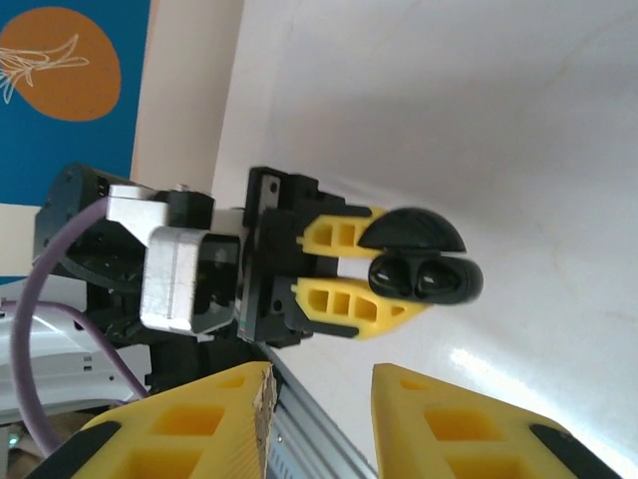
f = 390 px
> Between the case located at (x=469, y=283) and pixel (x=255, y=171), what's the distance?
~5 inches.
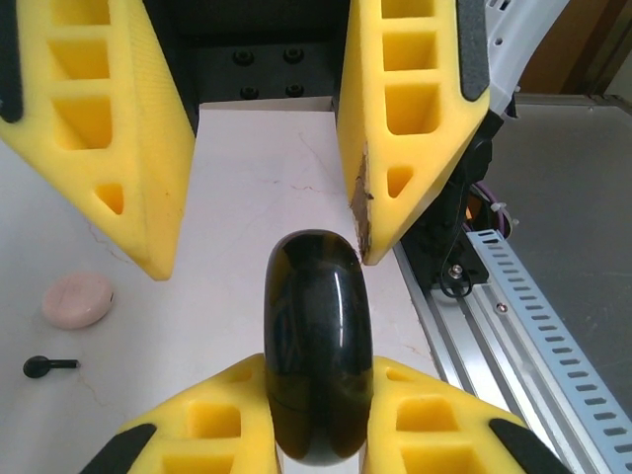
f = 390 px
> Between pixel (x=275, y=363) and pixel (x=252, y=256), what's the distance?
~12 inches.
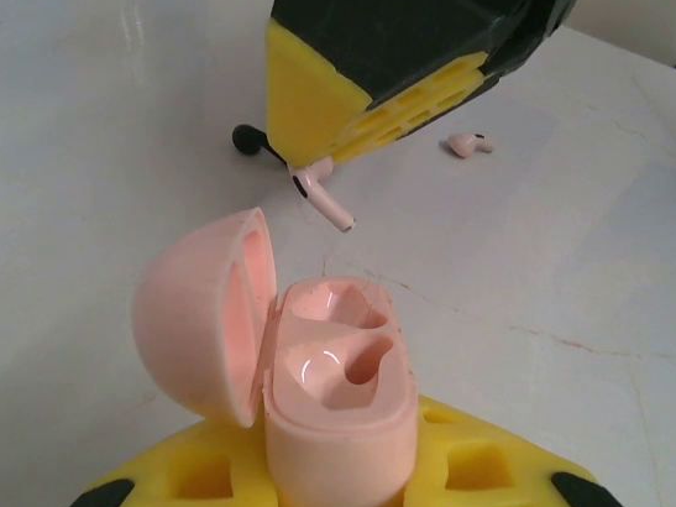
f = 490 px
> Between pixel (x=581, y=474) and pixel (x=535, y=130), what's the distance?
~12 inches.
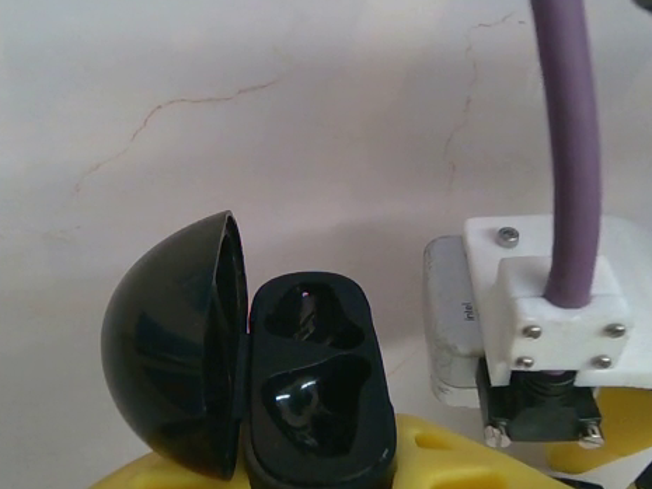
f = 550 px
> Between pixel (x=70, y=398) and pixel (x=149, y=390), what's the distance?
~6 inches.
